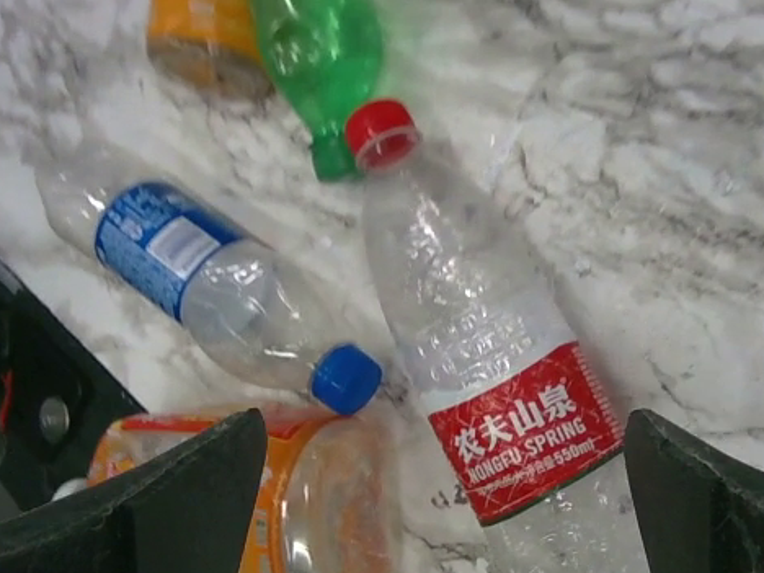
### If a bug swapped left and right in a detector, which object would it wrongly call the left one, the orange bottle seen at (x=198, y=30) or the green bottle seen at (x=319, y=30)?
the green bottle

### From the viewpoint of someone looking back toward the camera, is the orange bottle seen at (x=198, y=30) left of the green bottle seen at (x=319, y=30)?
no

